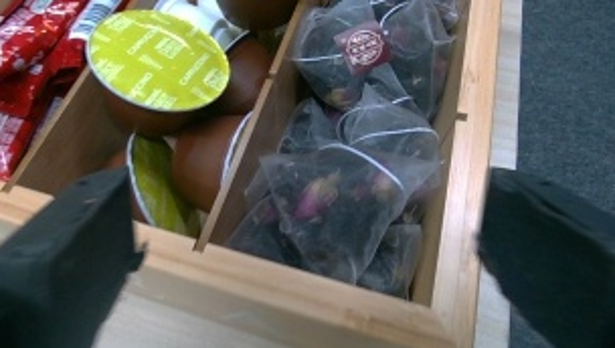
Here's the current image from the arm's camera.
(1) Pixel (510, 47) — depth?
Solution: about 27 cm
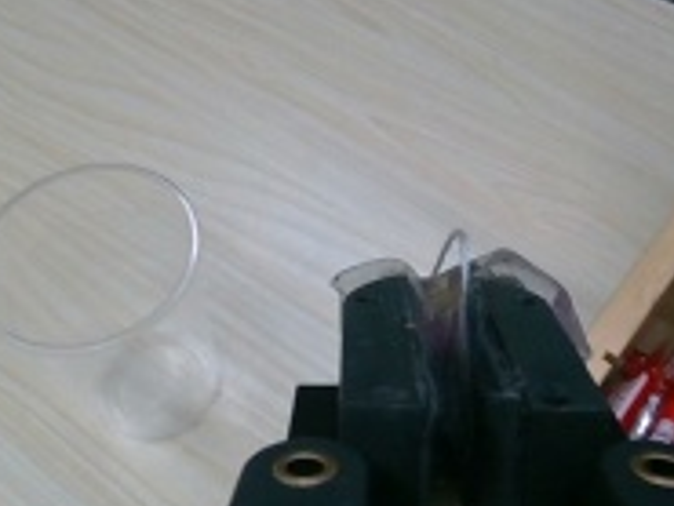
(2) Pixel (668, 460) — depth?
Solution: about 7 cm
